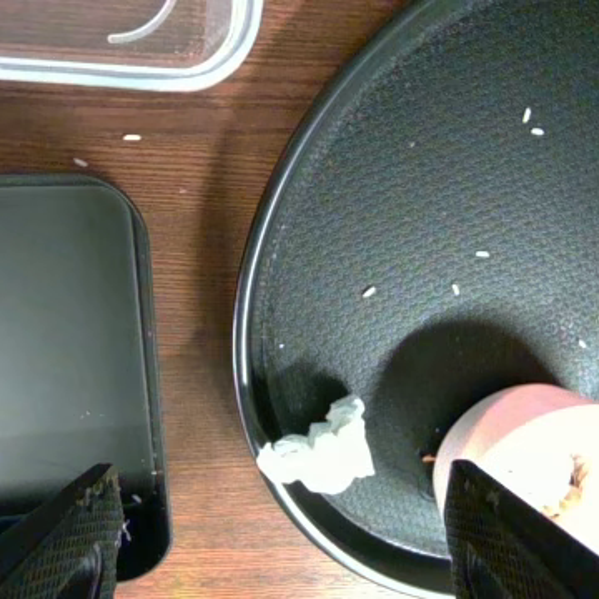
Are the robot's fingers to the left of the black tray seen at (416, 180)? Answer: yep
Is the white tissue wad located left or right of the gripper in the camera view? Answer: right
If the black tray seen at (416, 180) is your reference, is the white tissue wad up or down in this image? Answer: down
